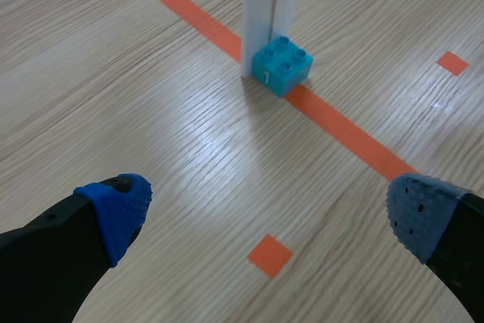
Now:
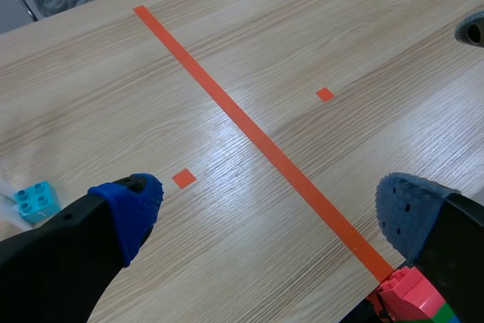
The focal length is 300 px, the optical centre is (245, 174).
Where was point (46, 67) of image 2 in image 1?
out of view
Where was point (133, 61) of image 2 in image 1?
[124, 50]
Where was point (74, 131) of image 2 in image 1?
[44, 198]
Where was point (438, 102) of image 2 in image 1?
out of view
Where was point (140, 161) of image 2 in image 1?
[183, 242]
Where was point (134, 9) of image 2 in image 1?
out of view
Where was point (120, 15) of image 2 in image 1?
out of view
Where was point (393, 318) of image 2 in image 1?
out of view
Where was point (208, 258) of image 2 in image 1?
out of view
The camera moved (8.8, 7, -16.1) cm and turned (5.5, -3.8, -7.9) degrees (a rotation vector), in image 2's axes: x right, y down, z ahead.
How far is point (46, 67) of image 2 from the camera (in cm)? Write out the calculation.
Match in image 1: out of view, so can't triangulate
Depth by eye ≈ 41.4 cm
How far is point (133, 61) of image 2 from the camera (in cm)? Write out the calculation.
Match in image 1: (124, 50)
Lens distortion: small
Corrected for the turn = (124, 50) rotated by (-5.5, 3.8, 7.9) degrees = (165, 72)
Shift in x = 165 − 133 = 32 px
Pixels from centre = 165 − 245 = -80 px
Depth = (focal length × move right − pixels from centre × move ahead) ÷ shift = (300 × 8.8 − (-80) × (-16.1)) ÷ 32 = (2640 − 1288) ÷ 32 = 1352 ÷ 32 = 42.2 cm
